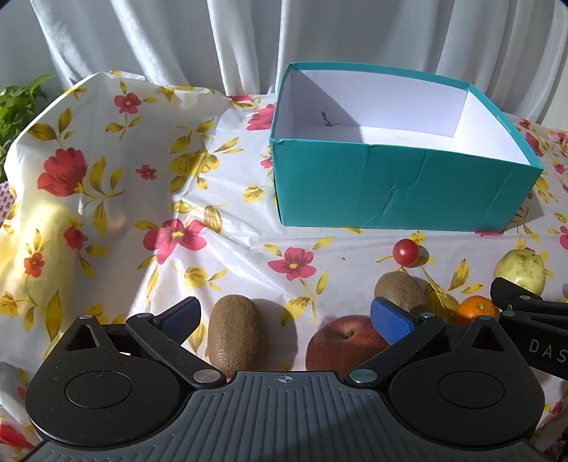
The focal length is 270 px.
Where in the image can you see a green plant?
[16, 107]

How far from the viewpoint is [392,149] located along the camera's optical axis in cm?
18.7

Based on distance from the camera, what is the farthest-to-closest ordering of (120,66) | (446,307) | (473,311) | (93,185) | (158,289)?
(120,66), (93,185), (158,289), (446,307), (473,311)

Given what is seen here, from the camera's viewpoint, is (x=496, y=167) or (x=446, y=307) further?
(x=446, y=307)

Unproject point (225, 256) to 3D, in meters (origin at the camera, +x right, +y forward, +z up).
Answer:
(-0.060, 0.267, -0.022)

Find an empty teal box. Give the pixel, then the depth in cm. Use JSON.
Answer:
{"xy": [398, 188], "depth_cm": 22.0}

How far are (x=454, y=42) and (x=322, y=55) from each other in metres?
0.29

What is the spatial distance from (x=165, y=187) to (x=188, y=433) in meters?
0.34

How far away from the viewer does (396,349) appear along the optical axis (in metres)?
0.07

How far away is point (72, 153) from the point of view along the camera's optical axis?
0.25m

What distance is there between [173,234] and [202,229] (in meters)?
0.04

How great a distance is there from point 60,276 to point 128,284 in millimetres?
92

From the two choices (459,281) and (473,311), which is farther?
(459,281)

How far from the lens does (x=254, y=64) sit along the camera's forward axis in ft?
1.34

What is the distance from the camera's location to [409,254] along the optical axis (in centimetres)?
23.4

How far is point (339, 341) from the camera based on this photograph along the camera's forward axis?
0.16 meters

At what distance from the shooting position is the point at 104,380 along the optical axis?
0.162 ft

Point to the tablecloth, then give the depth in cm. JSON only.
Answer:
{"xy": [107, 199], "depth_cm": 29.1}

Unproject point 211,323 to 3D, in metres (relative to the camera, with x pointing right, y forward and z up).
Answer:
(-0.058, 0.199, -0.071)

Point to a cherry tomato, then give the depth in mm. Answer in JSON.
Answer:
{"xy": [405, 251], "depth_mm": 235}

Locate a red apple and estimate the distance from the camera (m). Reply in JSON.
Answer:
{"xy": [346, 343], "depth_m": 0.159}

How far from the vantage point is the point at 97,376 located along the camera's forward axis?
5.0 centimetres
